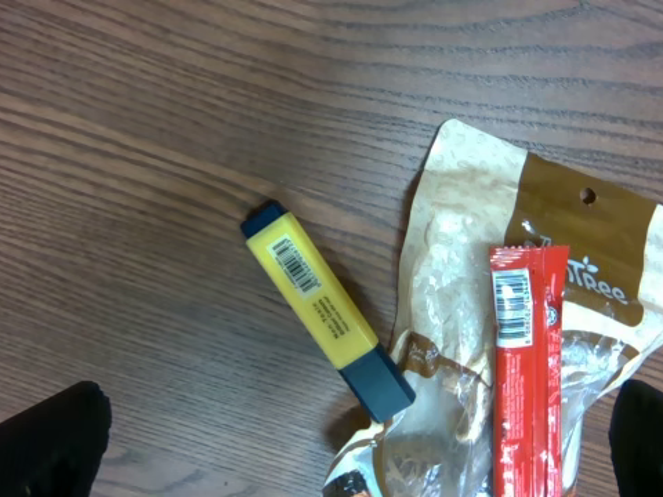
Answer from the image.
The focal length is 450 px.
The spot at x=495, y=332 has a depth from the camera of 0.191 metres.
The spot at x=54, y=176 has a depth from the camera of 0.216 metres.
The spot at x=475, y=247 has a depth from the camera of 0.196 metres.
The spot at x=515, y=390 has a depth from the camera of 0.188 metres.
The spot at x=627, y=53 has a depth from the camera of 0.201 metres.
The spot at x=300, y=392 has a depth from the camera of 0.237 metres.
